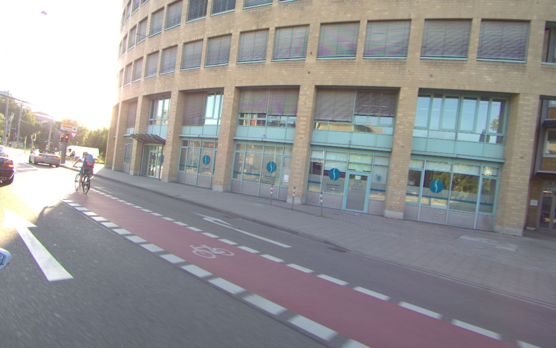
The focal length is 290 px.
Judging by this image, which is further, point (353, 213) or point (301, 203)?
point (301, 203)

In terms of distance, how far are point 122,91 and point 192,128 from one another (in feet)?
42.0

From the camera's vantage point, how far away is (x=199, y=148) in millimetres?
21066

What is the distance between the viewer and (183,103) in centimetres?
2209

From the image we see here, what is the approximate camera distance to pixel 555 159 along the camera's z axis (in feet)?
59.0

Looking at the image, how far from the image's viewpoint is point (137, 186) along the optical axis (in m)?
17.5

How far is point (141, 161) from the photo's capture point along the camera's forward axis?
24.8 meters

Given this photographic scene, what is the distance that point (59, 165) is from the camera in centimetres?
2611

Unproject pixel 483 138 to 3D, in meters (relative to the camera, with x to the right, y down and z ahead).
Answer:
(12.37, -2.50, 17.34)

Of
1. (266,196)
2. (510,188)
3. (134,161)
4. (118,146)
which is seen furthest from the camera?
(118,146)

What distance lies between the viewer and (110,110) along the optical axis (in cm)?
3484

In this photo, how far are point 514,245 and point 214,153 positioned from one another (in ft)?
56.0

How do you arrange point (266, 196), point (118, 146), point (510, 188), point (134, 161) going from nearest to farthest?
point (510, 188) < point (266, 196) < point (134, 161) < point (118, 146)

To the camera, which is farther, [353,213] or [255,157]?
[255,157]

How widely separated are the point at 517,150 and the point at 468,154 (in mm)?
2017

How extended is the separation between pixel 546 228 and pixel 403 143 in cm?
1258

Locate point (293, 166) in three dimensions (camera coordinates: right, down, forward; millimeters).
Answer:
(831, -891, 16892)

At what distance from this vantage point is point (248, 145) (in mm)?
19486

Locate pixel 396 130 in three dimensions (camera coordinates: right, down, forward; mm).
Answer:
(6227, -2615, 15135)

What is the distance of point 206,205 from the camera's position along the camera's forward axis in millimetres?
12599

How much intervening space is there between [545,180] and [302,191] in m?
16.4

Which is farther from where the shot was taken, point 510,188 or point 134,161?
point 134,161

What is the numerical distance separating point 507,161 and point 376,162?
6233 millimetres
